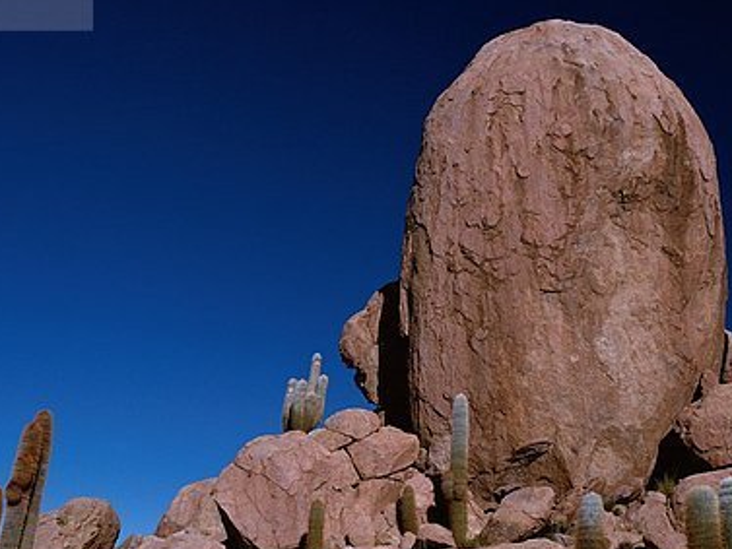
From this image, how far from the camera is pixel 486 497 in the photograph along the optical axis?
1701 cm

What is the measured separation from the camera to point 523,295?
56.7 feet

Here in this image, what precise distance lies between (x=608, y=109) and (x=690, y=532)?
32.4 feet

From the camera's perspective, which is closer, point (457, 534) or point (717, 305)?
point (457, 534)

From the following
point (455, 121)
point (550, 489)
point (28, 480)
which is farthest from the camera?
point (455, 121)

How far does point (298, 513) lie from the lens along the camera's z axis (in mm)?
14967

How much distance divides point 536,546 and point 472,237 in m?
6.72

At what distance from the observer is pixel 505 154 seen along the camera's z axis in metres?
18.0

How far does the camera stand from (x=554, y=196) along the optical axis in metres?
17.5

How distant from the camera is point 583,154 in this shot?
57.9 feet

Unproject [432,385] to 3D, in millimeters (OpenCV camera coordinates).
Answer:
(1286, 2151, 17699)

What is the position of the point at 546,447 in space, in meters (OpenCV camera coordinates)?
(3.32, 3.17, 16.63)

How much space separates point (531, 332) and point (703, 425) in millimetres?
3544

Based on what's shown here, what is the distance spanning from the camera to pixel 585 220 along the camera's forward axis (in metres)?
17.5

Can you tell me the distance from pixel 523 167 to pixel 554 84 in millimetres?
1826

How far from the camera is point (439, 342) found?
701 inches

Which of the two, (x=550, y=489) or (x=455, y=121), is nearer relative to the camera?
(x=550, y=489)

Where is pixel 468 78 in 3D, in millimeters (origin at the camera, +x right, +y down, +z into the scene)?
(2155, -4088, 19285)

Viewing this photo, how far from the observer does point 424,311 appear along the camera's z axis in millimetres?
18186

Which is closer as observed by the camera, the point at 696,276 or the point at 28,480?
the point at 28,480

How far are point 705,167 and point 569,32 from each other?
155 inches

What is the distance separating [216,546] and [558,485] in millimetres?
6676

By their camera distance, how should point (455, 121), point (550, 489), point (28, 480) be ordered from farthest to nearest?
1. point (455, 121)
2. point (550, 489)
3. point (28, 480)
